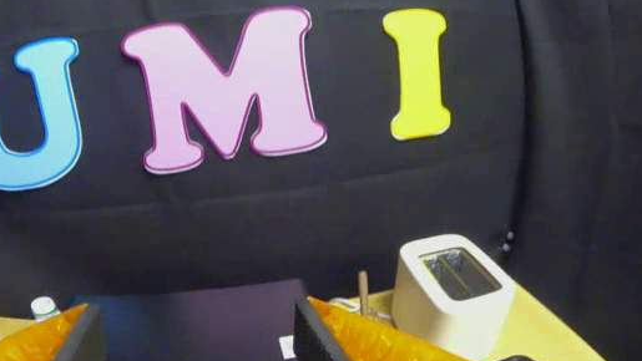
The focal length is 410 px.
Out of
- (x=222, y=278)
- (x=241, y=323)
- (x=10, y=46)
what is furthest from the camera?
(x=222, y=278)

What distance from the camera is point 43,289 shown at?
28.19 inches

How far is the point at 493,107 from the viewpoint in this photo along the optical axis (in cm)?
96.4

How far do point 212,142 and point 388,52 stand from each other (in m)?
0.43

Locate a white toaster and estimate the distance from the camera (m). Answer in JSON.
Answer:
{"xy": [451, 295], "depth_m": 0.548}

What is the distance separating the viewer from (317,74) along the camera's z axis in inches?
31.29

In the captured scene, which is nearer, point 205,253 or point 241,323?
point 241,323

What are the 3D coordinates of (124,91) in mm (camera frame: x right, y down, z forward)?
(-362, -190, 680)

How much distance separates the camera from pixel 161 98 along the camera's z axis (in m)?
0.71

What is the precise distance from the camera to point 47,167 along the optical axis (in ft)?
2.17

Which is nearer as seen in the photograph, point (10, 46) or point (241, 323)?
point (241, 323)

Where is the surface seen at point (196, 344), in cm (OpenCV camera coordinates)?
(-12.5, 21.3, 40.8)

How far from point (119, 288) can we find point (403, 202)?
66.6 cm

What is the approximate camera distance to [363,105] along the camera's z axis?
2.774 feet

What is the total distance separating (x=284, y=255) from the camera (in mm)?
871

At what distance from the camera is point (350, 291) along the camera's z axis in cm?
95.2

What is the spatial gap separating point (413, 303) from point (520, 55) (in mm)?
779
